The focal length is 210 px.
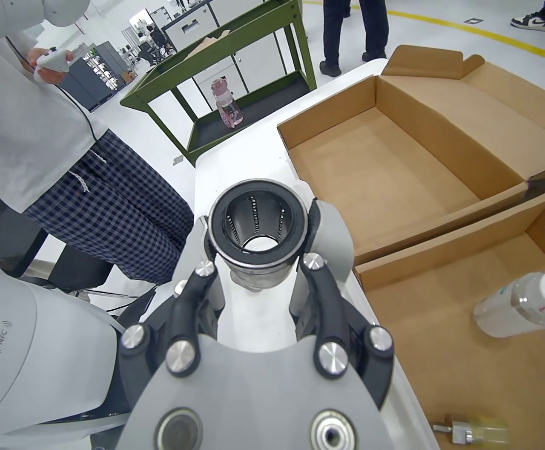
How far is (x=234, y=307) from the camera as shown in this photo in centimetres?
32.1

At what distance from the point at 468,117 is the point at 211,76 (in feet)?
6.09

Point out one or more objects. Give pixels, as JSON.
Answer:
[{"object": "small clear bottle", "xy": [510, 304]}, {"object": "metal fitting", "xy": [469, 431]}]

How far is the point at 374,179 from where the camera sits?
1.069ft

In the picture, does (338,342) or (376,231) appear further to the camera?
(376,231)

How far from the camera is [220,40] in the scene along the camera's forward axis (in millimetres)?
642

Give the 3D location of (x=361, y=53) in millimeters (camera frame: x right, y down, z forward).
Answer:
(895, -1491, 1742)

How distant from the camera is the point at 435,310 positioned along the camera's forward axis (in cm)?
20.9

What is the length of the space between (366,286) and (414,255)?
0.07 meters

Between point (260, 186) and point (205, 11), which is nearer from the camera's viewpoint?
point (260, 186)

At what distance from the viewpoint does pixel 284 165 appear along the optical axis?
44.4cm

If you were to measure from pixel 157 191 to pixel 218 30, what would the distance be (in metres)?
0.78

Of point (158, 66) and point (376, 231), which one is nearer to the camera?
point (376, 231)

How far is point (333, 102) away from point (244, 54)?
5.229 ft

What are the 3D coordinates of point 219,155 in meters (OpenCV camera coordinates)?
(-0.130, -0.179, 0.586)

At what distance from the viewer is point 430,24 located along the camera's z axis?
157.2 centimetres

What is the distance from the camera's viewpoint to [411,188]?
0.29 m

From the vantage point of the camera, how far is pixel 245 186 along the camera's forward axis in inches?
4.67
